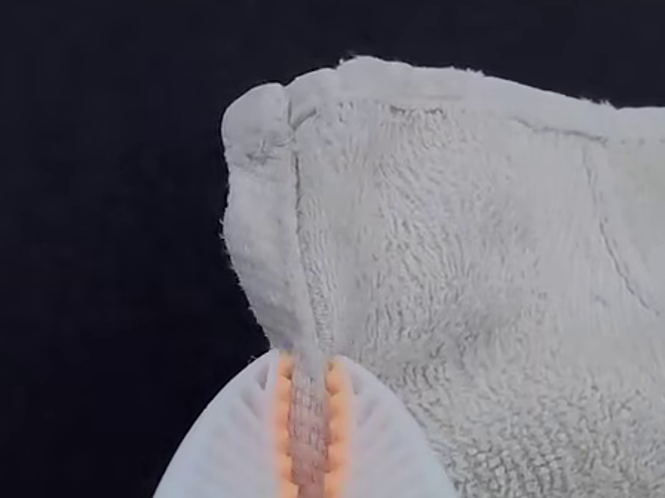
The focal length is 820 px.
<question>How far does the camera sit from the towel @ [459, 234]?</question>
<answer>6.1 in</answer>
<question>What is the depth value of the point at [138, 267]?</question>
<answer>7.4 in</answer>
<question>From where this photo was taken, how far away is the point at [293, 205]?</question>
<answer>5.8 in</answer>
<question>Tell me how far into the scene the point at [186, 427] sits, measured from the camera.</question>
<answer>6.8 in</answer>
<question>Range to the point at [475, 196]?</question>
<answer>6.2 in</answer>
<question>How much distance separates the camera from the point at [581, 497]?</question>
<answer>5.4 in</answer>
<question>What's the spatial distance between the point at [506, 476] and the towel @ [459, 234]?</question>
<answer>1.8 in</answer>
